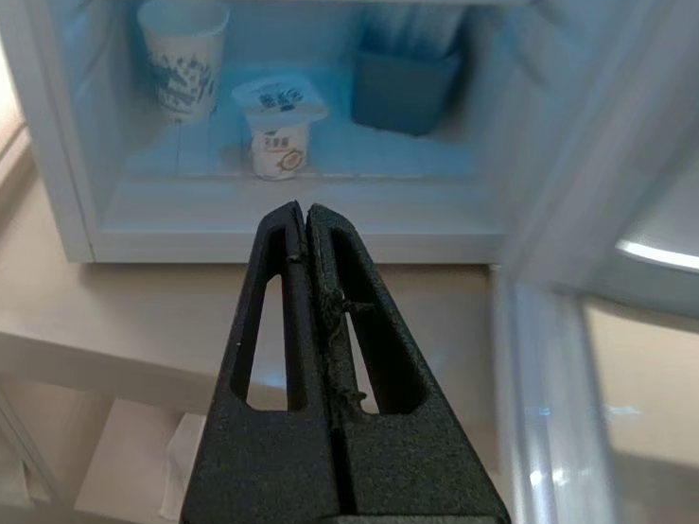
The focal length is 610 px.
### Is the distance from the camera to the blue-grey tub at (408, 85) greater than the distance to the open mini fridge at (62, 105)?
Yes

